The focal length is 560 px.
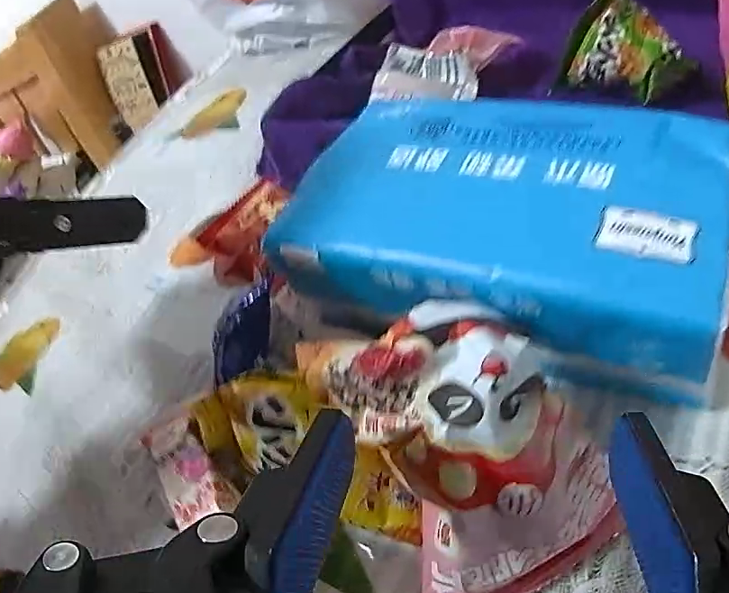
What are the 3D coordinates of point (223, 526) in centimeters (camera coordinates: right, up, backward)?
(-2.4, -3.6, -8.1)

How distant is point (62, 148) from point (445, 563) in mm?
1249

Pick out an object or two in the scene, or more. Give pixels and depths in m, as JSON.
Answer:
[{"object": "blue tissue pack", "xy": [515, 226], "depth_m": 0.152}]

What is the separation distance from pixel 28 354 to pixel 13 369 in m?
0.02

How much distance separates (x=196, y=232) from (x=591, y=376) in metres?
0.25

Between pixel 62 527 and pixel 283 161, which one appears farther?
pixel 283 161

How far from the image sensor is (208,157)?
38.9cm

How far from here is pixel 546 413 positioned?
12.6 cm

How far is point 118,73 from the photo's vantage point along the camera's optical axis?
32.55 inches

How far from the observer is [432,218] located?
0.547ft

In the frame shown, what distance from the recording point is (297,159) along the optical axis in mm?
292

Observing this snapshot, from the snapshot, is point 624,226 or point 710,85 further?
point 710,85

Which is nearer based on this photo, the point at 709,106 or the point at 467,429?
the point at 467,429

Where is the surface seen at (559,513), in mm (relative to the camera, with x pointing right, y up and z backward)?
(48, -57, -129)

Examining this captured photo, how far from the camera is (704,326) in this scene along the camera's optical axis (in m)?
0.12

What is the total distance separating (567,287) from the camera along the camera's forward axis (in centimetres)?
13.6

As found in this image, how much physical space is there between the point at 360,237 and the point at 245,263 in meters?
0.12

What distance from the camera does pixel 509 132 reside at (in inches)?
6.91
